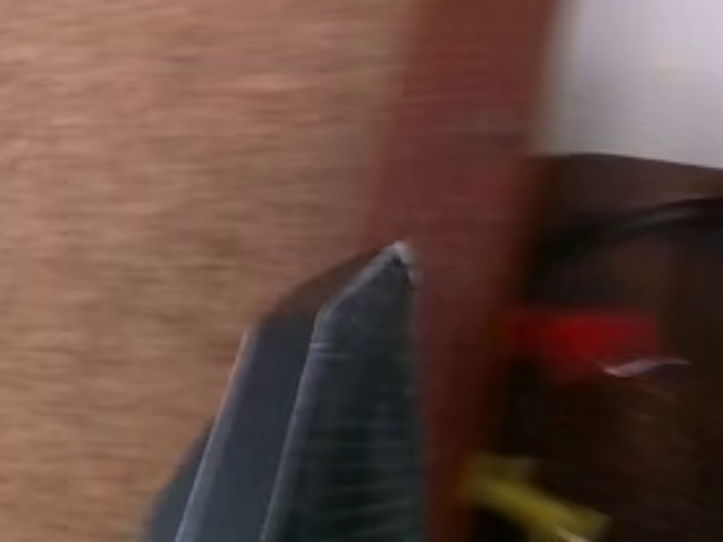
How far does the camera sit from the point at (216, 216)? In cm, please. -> 13.5 cm
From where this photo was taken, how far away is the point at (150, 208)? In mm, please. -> 137 mm
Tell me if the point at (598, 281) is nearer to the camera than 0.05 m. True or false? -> false
